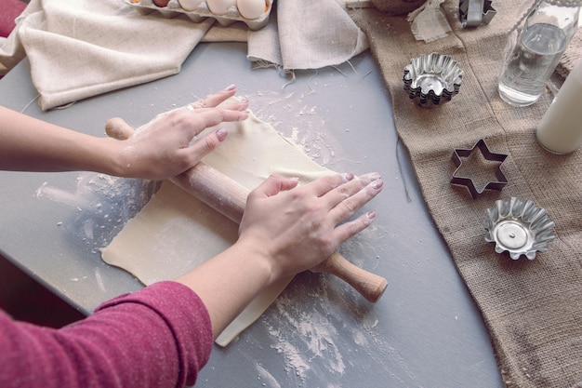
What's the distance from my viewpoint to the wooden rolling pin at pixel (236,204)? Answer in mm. 802 millimeters
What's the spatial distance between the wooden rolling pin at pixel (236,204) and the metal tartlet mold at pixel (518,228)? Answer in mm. 333 millimeters
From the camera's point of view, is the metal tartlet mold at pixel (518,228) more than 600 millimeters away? yes
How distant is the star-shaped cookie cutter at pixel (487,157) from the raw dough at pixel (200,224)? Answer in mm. 365 millimeters
